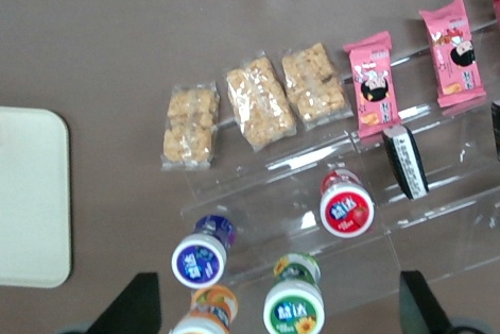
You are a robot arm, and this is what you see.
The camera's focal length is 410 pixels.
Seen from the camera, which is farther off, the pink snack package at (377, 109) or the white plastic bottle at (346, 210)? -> The pink snack package.
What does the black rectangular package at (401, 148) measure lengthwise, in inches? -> Roughly 3.2 in.
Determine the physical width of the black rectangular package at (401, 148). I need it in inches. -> Roughly 1.2 in.
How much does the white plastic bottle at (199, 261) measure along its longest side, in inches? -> Roughly 3.5 in.
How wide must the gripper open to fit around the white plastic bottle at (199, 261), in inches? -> Roughly 2.0 in.
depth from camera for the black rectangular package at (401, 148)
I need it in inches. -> Roughly 17.2 in.
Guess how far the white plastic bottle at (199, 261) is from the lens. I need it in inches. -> Roughly 16.8 in.
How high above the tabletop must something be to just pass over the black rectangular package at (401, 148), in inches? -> Roughly 5.6 in.
